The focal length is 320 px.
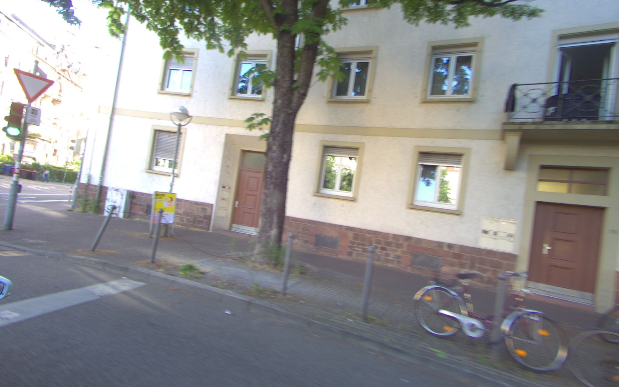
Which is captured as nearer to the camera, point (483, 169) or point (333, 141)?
point (483, 169)

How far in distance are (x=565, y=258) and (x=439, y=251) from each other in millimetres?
2832

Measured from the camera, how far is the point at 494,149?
8.47 m

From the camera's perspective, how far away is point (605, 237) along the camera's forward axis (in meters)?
7.18

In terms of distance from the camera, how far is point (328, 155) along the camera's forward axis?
34.6 feet

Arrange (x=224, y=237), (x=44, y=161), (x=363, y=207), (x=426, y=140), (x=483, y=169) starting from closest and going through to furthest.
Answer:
1. (x=483, y=169)
2. (x=426, y=140)
3. (x=363, y=207)
4. (x=224, y=237)
5. (x=44, y=161)

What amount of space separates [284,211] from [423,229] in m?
4.32

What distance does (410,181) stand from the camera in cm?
933

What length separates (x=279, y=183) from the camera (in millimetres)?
6970

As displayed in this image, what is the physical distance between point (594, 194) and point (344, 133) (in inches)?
264

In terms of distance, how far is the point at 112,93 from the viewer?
41.6 ft

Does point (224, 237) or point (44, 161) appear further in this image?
point (44, 161)

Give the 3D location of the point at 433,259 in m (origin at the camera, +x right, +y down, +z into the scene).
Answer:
(3.44, 1.54, 8.91)

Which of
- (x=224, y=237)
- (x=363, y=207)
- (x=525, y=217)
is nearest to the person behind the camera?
(x=525, y=217)

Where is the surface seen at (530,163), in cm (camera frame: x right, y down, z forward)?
(553, -95, 803)

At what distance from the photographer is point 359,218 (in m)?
9.86

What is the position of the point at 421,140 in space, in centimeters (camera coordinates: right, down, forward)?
(324, -174, 930)

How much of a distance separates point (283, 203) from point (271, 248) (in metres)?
0.99

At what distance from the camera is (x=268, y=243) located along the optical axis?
6967mm

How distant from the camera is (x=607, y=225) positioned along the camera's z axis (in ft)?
23.5

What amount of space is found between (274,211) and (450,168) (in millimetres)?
5662

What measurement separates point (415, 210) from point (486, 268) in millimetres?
2298

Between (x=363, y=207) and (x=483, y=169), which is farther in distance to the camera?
(x=363, y=207)
